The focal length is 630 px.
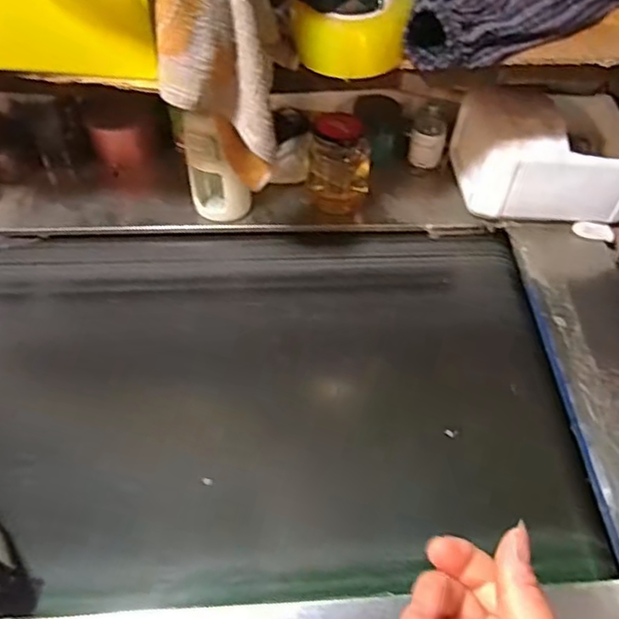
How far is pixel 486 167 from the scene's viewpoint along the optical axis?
810 millimetres

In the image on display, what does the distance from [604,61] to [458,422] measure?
0.412m

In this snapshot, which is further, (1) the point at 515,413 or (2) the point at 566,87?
(2) the point at 566,87

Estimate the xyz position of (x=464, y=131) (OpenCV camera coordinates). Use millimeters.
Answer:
(232, -263, 916)

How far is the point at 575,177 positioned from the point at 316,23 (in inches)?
16.18

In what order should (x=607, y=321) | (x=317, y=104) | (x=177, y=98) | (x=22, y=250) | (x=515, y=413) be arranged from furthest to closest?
1. (x=317, y=104)
2. (x=22, y=250)
3. (x=607, y=321)
4. (x=515, y=413)
5. (x=177, y=98)

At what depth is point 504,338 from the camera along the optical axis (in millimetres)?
764

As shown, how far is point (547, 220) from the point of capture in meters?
0.870

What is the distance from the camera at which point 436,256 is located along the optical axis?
2.790 ft

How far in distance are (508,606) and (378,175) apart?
2.400 feet

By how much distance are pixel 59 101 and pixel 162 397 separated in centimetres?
44.2

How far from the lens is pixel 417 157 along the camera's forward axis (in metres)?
0.933

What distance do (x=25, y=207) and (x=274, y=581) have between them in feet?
2.010

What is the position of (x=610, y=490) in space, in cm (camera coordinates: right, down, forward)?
(31.3, 18.7, 63.0)

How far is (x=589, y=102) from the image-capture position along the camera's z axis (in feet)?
3.062

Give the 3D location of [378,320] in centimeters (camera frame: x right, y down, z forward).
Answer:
(9.0, 1.4, 80.0)

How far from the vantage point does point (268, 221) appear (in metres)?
0.886

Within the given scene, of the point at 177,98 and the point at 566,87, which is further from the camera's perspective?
the point at 566,87

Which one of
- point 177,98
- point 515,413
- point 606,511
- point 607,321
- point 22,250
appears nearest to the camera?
point 177,98

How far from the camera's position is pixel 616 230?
880 millimetres

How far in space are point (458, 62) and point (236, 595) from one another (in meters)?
0.547

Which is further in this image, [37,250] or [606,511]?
[37,250]

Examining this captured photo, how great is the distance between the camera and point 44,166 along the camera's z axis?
954mm
